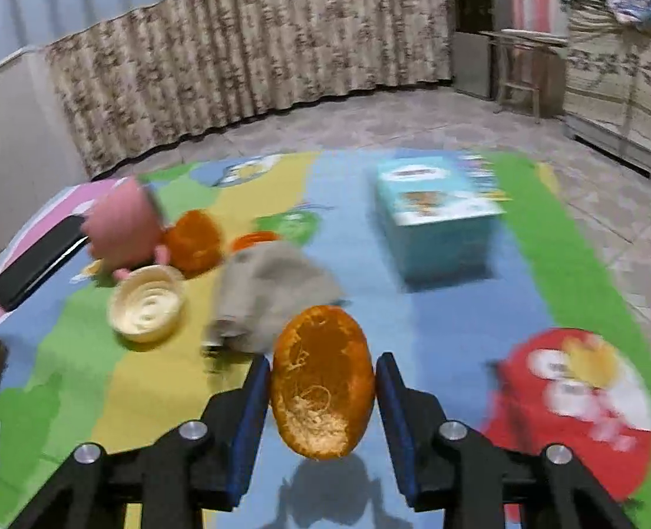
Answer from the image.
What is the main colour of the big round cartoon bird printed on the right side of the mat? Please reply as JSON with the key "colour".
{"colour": "red"}
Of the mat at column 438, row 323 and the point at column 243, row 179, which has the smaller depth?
The mat at column 438, row 323
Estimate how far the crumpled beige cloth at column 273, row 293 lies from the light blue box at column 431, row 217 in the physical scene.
4.5 inches
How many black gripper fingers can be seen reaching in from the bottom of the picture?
There are two black gripper fingers.
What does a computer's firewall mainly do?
Blocks unwanted network traffic
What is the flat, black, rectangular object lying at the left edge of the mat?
It looks like a smartphone.
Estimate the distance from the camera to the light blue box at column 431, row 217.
9.0 inches
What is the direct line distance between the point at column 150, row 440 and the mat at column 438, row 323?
7.3 inches
